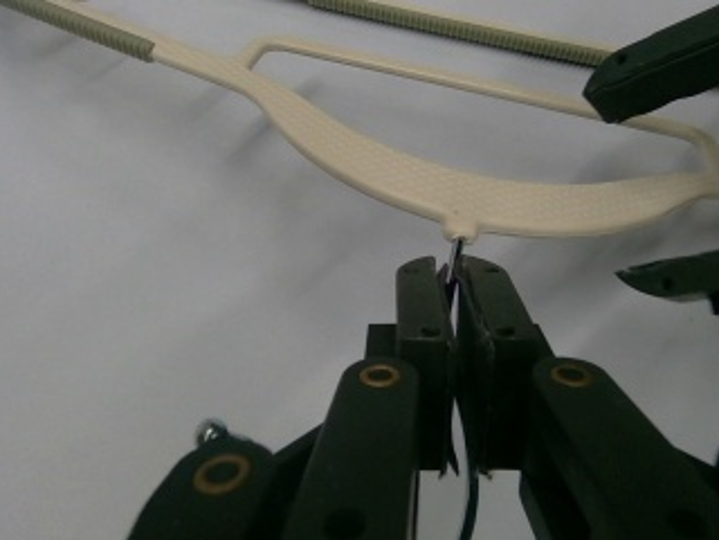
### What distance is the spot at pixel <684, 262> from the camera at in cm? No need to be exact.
The spot at pixel <684, 262> sits about 10 cm away.

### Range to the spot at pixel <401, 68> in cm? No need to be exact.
Its depth is about 19 cm.

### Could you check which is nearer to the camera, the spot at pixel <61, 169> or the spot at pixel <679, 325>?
It looks like the spot at pixel <679, 325> is nearer.

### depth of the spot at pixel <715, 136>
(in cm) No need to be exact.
Roughly 18 cm from the viewpoint.

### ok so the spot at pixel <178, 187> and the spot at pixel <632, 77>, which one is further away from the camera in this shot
The spot at pixel <178, 187> is deeper.

